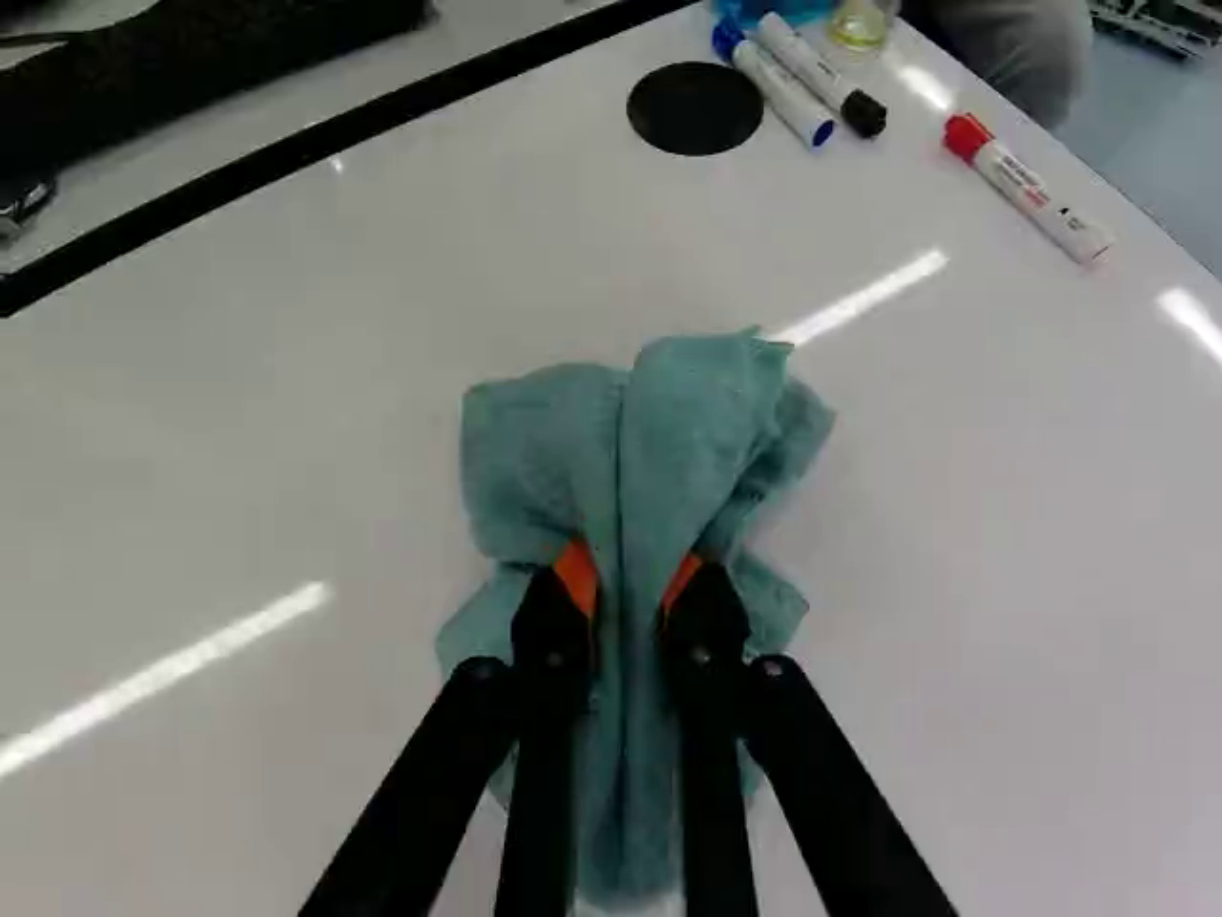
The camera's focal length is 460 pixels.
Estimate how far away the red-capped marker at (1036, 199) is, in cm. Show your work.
True span ≈ 12.3 cm
Edge pixels: (946, 120), (1100, 255)
Span in pixels = √((1100 - 946)² + (255 - 120)²) = 205 px
Depth = focal length · true span / span in pixels = 460 · 12.3 / 205 = 27.6 cm
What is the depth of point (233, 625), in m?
0.205
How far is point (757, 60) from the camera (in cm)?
29.7
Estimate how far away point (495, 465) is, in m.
0.157
